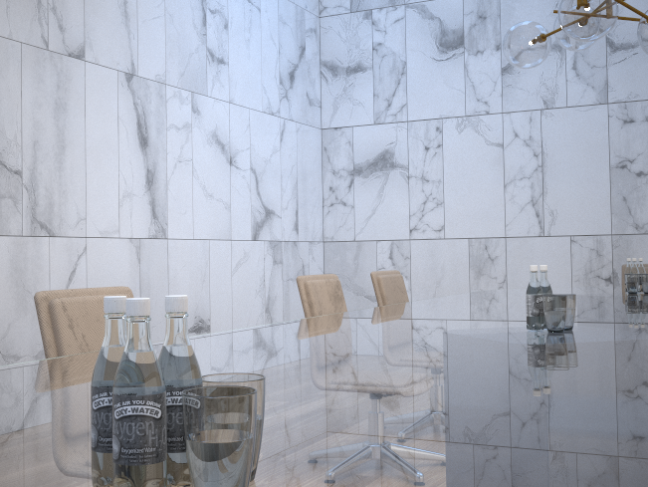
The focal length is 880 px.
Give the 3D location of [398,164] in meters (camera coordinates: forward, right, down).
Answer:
(9.41, 0.79, -0.84)

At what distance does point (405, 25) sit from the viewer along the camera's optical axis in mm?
9399

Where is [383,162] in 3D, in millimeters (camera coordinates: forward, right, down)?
(9479, 636, -864)

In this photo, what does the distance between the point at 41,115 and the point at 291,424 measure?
16.0 feet

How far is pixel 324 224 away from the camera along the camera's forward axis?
9.76 m

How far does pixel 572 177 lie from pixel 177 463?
26.9ft

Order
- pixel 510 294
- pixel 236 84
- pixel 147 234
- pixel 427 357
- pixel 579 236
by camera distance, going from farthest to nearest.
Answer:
pixel 579 236
pixel 236 84
pixel 147 234
pixel 510 294
pixel 427 357

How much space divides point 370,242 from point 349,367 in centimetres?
754

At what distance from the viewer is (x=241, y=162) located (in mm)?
8141

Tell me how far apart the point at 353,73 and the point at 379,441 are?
868 cm

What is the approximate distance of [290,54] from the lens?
911 cm

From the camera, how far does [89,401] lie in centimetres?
157

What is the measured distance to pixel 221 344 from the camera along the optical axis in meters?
2.60

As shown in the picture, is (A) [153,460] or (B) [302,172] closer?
(A) [153,460]

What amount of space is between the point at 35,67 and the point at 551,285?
5357 mm

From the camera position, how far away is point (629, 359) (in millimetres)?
2135

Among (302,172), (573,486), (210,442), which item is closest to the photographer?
(210,442)

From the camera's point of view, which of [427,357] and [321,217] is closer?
[427,357]

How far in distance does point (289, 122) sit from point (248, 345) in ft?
21.9

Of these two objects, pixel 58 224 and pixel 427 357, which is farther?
pixel 58 224

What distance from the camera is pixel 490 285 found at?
8.99 metres

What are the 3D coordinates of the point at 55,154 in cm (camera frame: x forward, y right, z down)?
(585, -181, -60)

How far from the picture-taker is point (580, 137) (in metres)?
8.64
